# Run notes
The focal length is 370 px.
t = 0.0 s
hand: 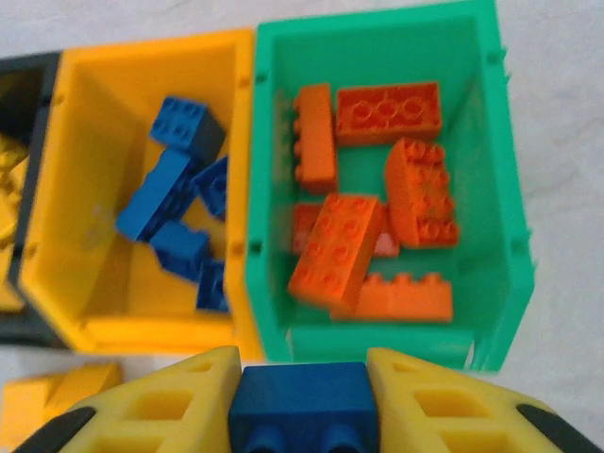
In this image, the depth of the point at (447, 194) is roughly 0.216m.
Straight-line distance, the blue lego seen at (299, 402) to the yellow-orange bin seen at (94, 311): 0.198m.
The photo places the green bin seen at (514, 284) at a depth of 0.149m.
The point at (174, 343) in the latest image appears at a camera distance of 0.212m.
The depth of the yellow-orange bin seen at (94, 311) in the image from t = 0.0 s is 0.227m.
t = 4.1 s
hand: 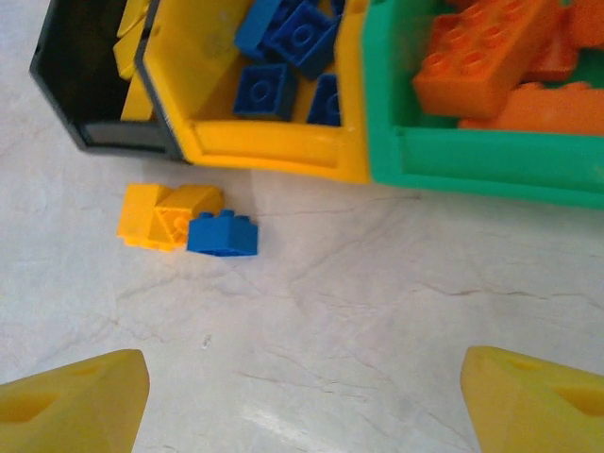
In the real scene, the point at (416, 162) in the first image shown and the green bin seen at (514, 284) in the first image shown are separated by 0.091m, point to point.
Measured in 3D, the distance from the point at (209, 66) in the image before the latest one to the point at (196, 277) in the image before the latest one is 0.129m.
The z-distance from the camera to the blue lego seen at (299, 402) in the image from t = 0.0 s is 0.075m.
